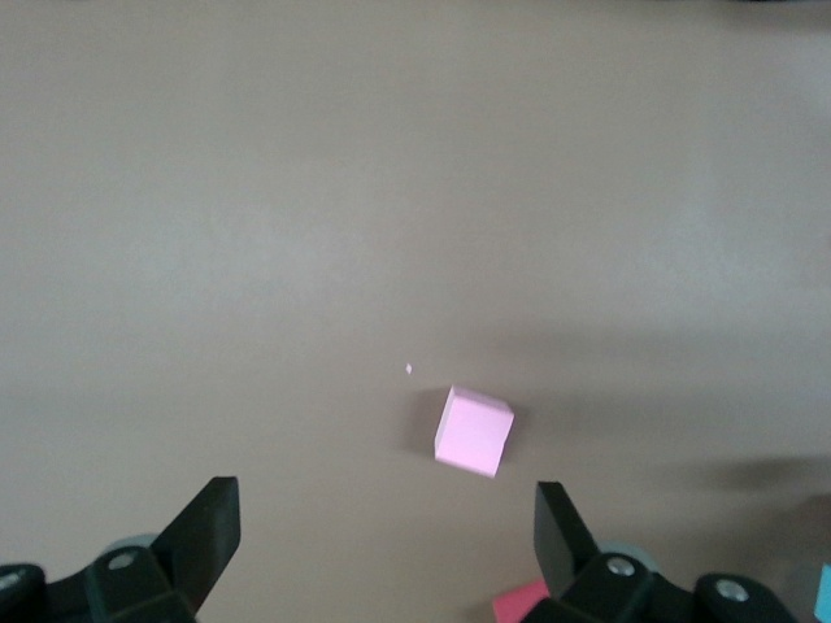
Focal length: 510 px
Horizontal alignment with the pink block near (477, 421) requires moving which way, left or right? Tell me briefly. The answer is right.
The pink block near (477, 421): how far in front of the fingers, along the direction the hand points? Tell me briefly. The pink block near (477, 421) is 0.310 m ahead.
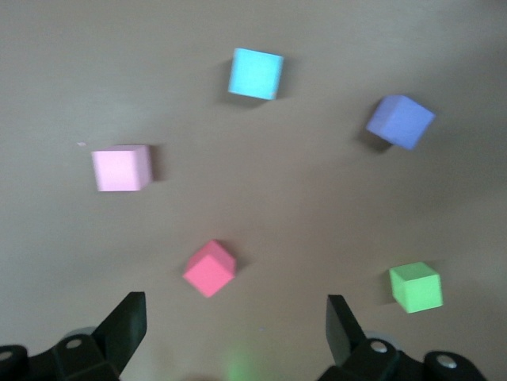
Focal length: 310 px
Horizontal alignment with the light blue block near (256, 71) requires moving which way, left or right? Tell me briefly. The answer is right.
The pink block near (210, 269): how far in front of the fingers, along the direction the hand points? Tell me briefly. The pink block near (210, 269) is 0.341 m ahead.
